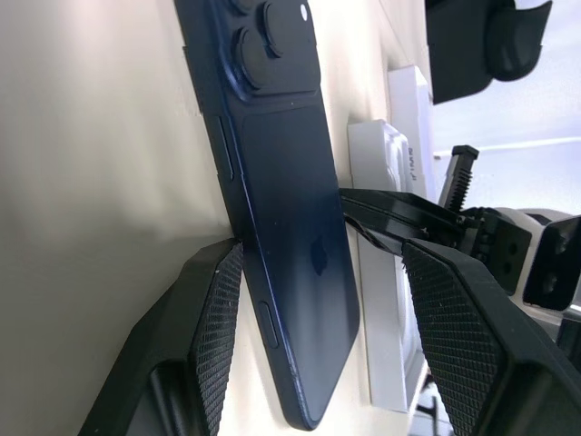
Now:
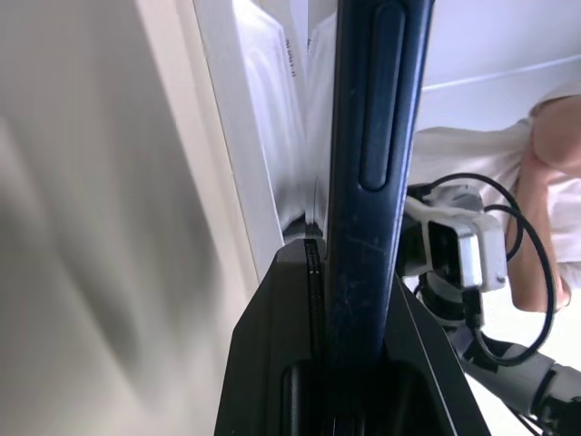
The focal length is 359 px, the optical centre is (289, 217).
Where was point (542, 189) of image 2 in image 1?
out of view
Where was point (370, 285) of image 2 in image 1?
on the gripper
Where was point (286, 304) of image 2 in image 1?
moved
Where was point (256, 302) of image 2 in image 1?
on the gripper
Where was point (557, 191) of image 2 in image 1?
out of view
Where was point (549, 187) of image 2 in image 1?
out of view
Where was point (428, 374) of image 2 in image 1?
on the gripper
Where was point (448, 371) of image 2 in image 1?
on the gripper
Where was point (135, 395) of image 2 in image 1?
out of view
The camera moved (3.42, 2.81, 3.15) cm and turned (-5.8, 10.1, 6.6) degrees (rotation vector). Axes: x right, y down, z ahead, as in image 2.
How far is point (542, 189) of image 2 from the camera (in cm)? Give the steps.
Same point in image 1: out of view, so can't triangulate
Depth ≈ 76.9 cm
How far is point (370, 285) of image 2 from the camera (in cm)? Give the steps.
Same point in image 1: it moves with the camera, so can't triangulate
Depth ≈ 5.7 cm
